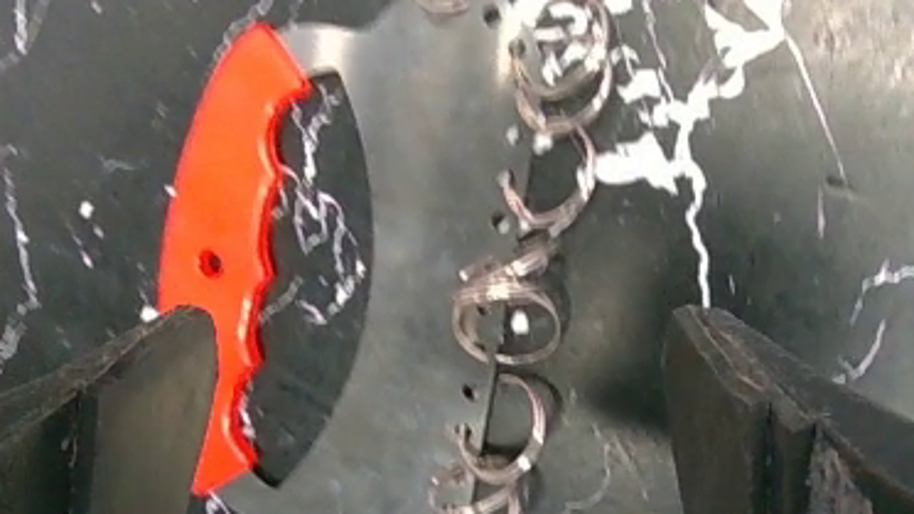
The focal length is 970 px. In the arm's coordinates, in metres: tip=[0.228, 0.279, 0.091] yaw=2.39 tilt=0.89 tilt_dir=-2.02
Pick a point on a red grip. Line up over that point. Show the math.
Red grip: at (232, 232)
Spot straight below the gripper: (554, 278)
Gap right in the picture ~ -0.080 m
Gap up in the picture ~ 0.009 m
Picture right, in the arm's axes = (cos(yaw), sin(yaw)) = (cos(2.39), sin(2.39)) = (-0.731, 0.683)
Picture up, in the arm's axes = (-sin(yaw), cos(yaw)) = (-0.683, -0.731)
Move = gap right * picture right + gap up * picture up = -0.080 * (-0.731, 0.683) + 0.009 * (-0.683, -0.731) = (0.052, -0.061) m
New position = tip + move = (0.228, 0.279) + (0.052, -0.061) = (0.280, 0.218) m
Length of the move = sqrt(0.052**2 + (-0.061)**2) = 0.080 m
Lined up before the move (within 0.02 m)? 0.080 >= 0.02, so no
